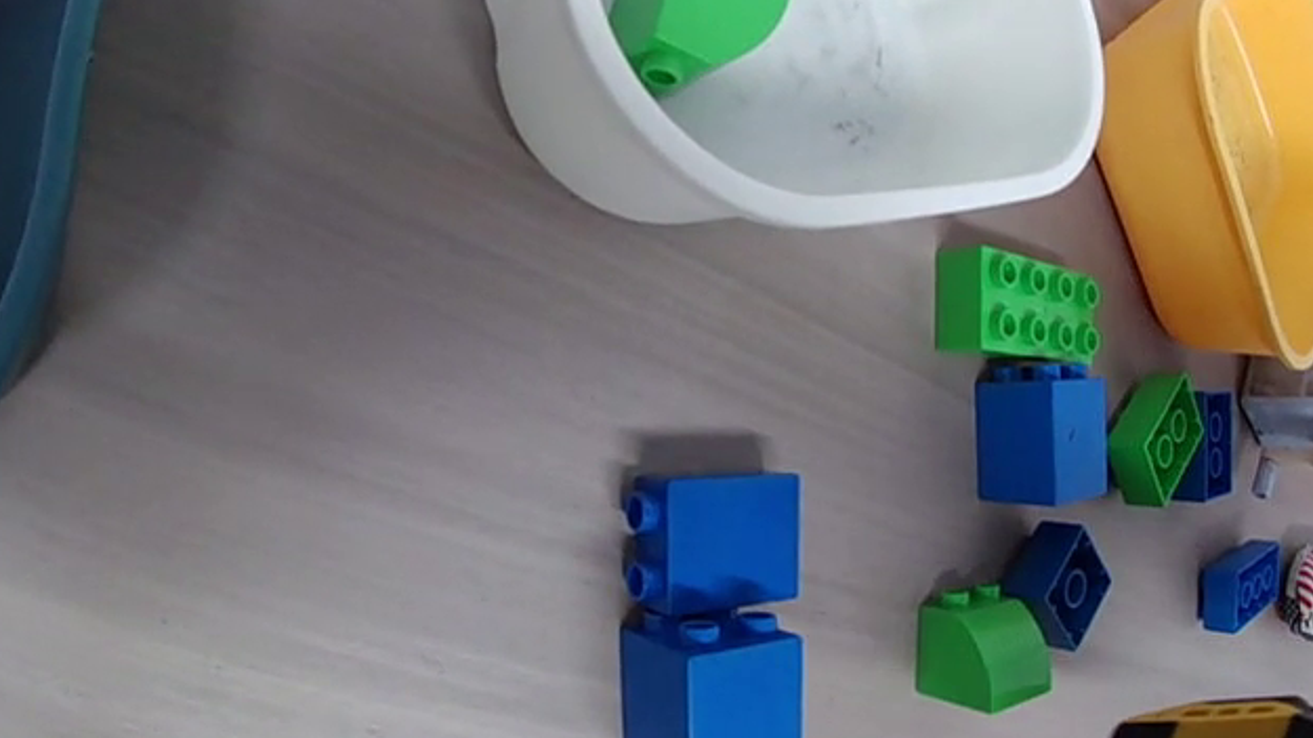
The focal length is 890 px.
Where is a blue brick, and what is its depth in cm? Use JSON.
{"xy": [711, 686], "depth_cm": 19.0}
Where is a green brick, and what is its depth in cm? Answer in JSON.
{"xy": [984, 659], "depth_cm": 25.1}
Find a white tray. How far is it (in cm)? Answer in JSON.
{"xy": [927, 78], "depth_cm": 25.5}
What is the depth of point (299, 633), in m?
0.165
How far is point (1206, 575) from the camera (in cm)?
39.0
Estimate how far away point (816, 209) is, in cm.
15.9
